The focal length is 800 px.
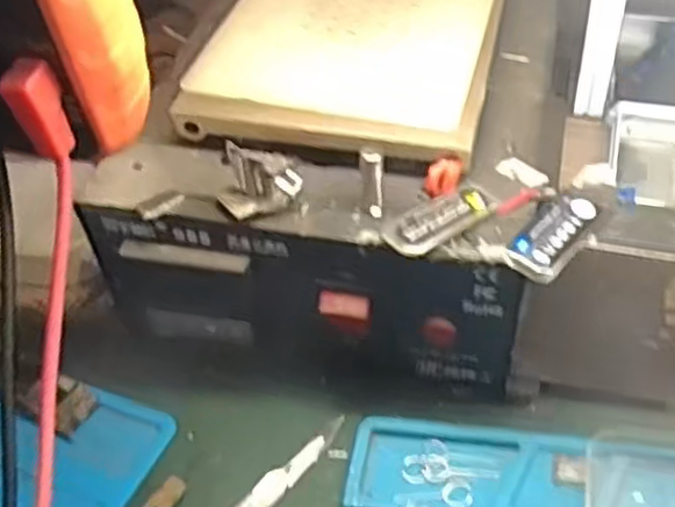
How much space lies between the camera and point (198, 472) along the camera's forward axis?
0.318m

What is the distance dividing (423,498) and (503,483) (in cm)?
3.2

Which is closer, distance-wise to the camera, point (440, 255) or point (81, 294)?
point (440, 255)

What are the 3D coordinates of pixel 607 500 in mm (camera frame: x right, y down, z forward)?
(102, 93, 285)

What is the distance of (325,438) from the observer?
1.065 ft

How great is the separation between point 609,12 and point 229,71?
0.214m

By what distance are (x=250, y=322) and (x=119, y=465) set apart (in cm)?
7.6

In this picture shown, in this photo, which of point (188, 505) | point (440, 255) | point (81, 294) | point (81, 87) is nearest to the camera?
point (81, 87)

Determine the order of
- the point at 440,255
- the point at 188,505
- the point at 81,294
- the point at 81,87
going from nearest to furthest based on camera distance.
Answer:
the point at 81,87 → the point at 440,255 → the point at 188,505 → the point at 81,294

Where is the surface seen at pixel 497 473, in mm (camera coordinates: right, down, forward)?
(63, 86, 303)

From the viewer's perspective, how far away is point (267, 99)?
314 mm

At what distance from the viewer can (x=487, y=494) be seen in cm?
29.7

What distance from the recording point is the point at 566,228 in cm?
26.9

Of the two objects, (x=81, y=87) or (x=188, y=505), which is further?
(x=188, y=505)

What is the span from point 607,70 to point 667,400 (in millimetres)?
201

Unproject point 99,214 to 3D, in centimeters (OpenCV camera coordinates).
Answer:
(-8.4, -1.3, 30.9)

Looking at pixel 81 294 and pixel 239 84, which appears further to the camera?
pixel 81 294

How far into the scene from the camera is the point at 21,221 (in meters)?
0.388

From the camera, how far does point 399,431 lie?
318 millimetres

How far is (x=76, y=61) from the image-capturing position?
213 millimetres

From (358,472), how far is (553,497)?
7.6 cm

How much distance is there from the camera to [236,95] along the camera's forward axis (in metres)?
0.314

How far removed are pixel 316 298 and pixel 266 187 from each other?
0.045 meters
